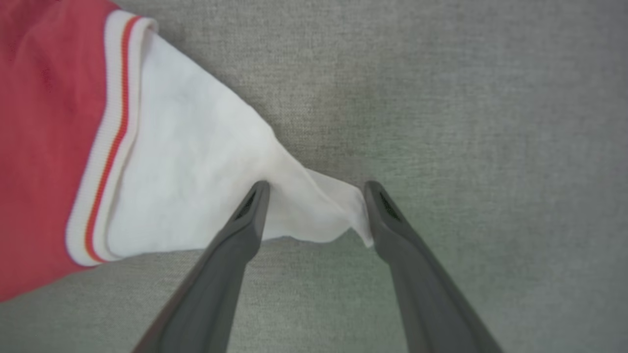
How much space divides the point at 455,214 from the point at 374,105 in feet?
0.21

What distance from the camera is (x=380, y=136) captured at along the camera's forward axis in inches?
4.15

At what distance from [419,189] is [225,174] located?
0.09m

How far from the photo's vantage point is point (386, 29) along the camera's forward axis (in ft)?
0.33

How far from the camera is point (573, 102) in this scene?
0.10 m

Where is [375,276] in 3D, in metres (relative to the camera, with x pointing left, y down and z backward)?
(-0.031, 0.051, -0.118)

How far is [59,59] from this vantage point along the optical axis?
8.4 centimetres

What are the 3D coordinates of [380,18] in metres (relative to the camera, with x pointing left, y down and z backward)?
(-0.028, -0.065, -0.099)

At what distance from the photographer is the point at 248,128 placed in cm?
9.9

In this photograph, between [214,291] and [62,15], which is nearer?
[214,291]

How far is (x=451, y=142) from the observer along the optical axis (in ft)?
0.34

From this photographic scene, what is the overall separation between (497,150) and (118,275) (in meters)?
0.20

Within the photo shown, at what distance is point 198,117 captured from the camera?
9.8 cm

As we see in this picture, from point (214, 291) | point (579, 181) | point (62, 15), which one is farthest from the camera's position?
point (579, 181)

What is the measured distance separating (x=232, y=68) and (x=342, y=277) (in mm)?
110

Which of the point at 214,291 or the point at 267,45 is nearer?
the point at 214,291

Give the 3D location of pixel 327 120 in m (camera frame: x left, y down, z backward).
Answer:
(-0.007, -0.023, -0.105)

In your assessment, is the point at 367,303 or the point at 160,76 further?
the point at 367,303

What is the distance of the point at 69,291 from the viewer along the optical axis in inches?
4.98

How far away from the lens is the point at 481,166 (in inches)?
4.17

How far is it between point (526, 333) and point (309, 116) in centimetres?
16.1

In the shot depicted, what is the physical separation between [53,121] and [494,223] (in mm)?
198

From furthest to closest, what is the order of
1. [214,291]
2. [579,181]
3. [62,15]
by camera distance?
1. [579,181]
2. [62,15]
3. [214,291]
